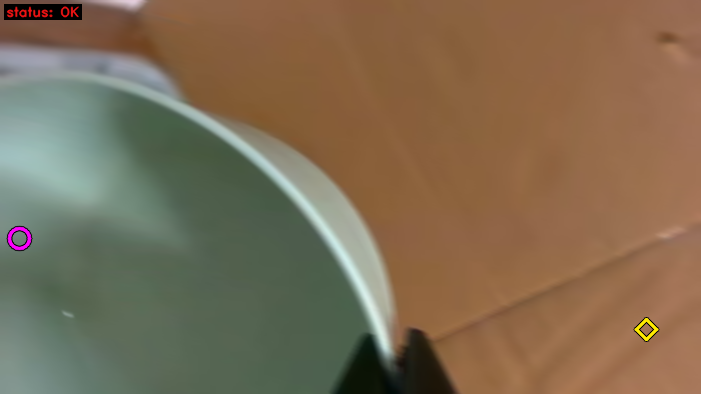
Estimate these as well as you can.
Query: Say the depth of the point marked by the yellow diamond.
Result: Approximately 357 millimeters
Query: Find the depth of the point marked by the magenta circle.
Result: Approximately 138 millimeters
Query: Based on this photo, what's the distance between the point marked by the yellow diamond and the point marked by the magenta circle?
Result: Approximately 387 millimeters
